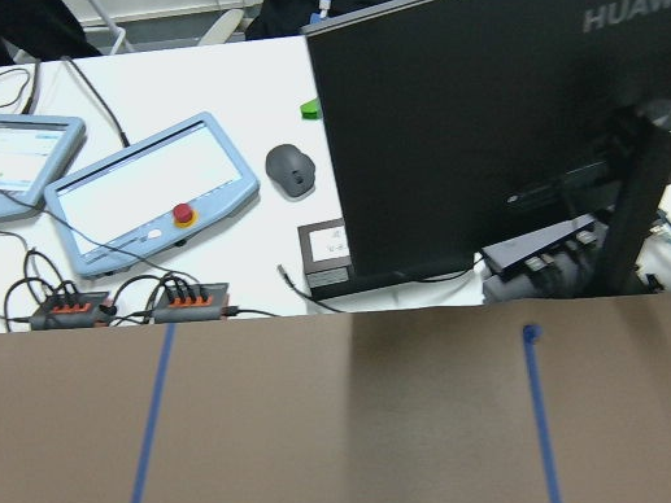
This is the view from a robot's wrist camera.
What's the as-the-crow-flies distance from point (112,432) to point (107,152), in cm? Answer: 57
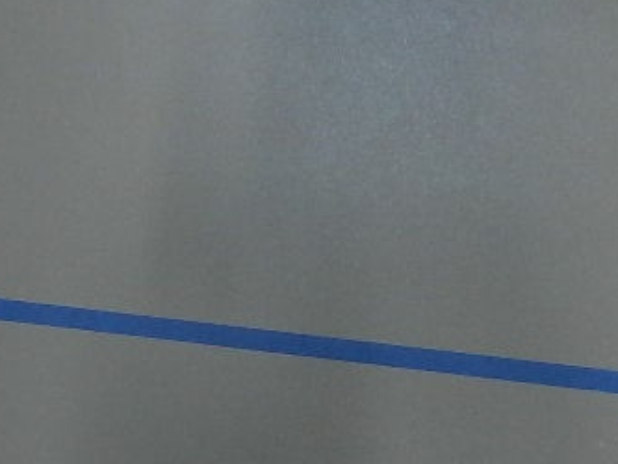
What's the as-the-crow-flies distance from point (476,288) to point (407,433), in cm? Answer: 7
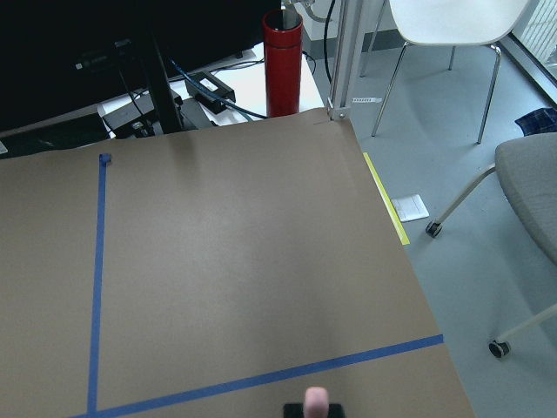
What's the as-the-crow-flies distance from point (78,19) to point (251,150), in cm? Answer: 30
